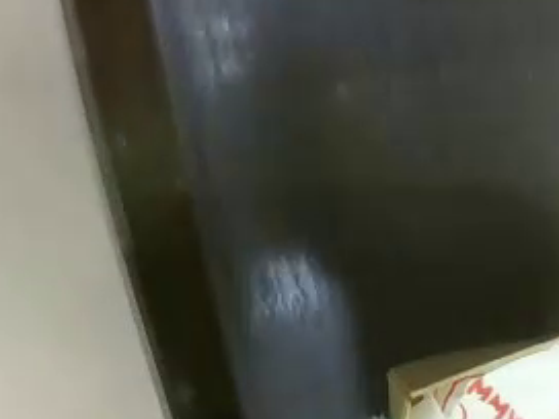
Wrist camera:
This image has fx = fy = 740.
point <64, 305> distance from viewpoint	46.4cm
estimated depth of point <426, 387>	14.3cm
point <140, 387> camera distance	48.1cm
sensor-to-point <7, 417> distance	48.4cm
